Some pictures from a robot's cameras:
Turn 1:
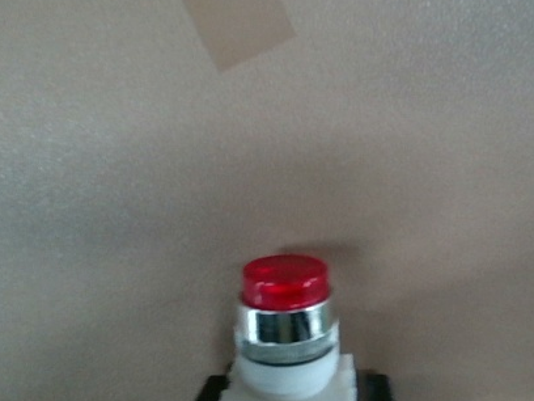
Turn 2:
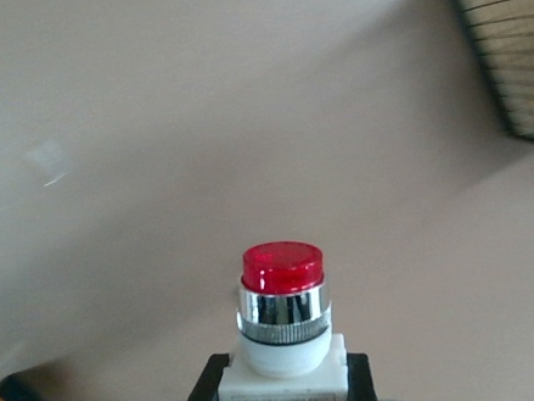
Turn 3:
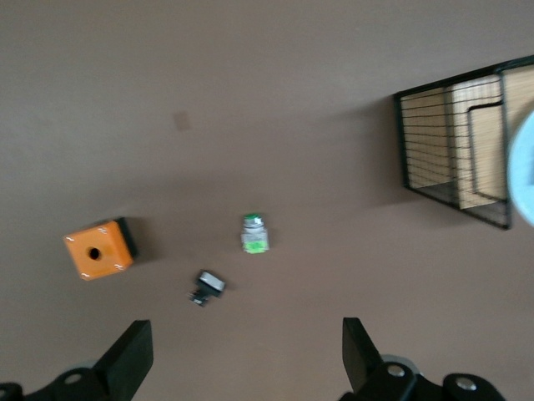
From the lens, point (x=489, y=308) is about 60.6 cm away.
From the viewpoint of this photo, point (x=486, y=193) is 38.1 cm away.
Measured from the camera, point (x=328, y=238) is 57.2 cm away.
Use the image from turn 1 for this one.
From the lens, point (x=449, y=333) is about 14.6 cm away.
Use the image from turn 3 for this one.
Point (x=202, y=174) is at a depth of 54.5 cm.
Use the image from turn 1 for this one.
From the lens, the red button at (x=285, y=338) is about 12.8 cm away.
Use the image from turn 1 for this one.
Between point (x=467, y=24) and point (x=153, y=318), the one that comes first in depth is point (x=467, y=24).
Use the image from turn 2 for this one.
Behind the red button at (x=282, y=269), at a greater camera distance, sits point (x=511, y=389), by 34.7 cm.
